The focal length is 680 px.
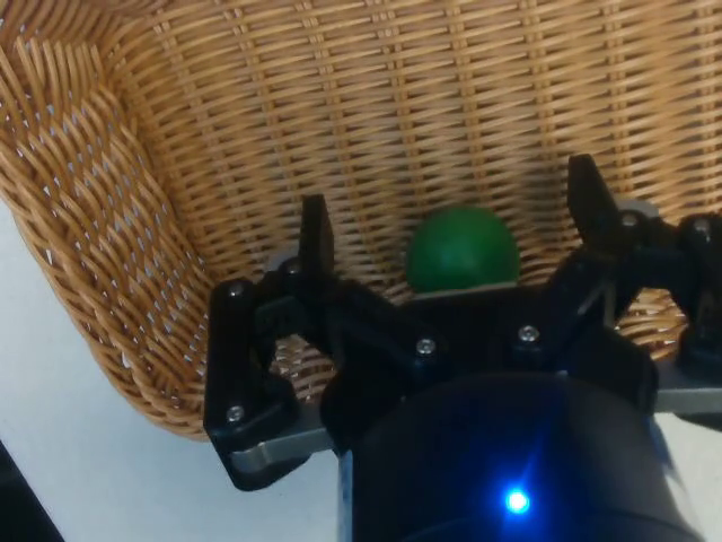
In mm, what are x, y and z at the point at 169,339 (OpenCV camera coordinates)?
(-81, 24, 290)

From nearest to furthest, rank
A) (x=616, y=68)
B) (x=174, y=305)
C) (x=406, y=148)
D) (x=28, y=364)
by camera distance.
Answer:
(x=616, y=68) → (x=406, y=148) → (x=174, y=305) → (x=28, y=364)

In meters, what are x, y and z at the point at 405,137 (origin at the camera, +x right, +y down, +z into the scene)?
(0.017, -0.057, 0.268)

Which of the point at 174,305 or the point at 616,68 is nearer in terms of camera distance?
the point at 616,68

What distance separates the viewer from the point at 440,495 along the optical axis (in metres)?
0.107

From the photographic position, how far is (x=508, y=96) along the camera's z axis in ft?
0.842

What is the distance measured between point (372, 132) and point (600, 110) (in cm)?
8.6

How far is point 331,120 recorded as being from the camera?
0.879 ft

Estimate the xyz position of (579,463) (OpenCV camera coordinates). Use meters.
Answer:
(0.034, 0.028, 0.108)

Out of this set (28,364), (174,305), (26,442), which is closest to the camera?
(174,305)

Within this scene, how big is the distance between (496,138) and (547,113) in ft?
0.067

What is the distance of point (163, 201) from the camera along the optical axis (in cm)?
28.9

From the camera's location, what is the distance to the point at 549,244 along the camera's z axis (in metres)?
0.288

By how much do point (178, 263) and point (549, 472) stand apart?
22.2 centimetres

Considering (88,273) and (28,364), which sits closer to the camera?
(88,273)

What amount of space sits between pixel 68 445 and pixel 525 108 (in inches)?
12.25

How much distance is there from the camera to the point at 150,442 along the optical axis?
1.273ft

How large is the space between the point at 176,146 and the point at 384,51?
0.093m

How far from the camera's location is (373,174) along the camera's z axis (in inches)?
10.97

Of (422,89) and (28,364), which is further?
(28,364)

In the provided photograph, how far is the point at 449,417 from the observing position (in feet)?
0.387

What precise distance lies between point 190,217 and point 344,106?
0.277 ft

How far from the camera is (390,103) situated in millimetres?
262
